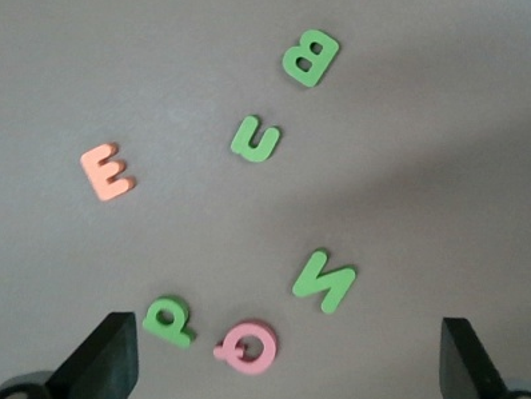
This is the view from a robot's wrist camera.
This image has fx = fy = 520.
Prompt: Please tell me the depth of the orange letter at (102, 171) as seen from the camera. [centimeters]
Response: 31.1 centimeters

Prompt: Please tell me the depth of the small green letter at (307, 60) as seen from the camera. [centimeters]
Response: 30.8 centimeters

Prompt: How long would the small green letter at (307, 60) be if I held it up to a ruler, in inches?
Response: 1.2 inches

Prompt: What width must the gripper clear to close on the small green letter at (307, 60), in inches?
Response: 0.9 inches

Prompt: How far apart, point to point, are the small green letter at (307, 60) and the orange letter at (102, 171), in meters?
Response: 0.141 meters

